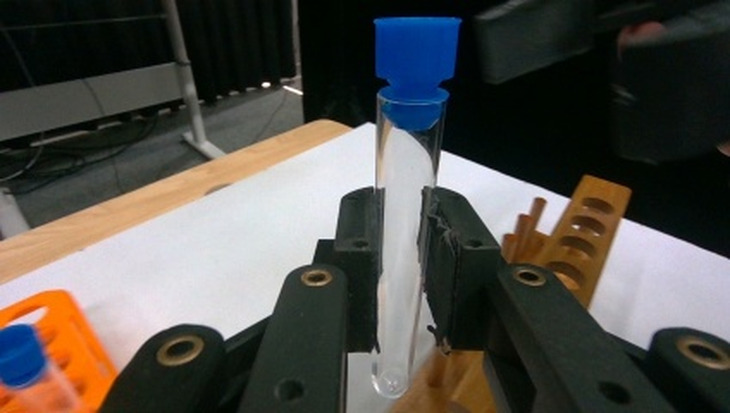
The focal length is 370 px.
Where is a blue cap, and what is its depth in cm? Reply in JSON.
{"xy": [21, 350], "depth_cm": 12.9}
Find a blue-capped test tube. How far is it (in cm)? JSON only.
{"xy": [414, 38], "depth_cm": 6.1}
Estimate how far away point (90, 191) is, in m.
1.447
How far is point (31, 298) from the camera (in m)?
0.224
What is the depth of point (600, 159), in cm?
82.9
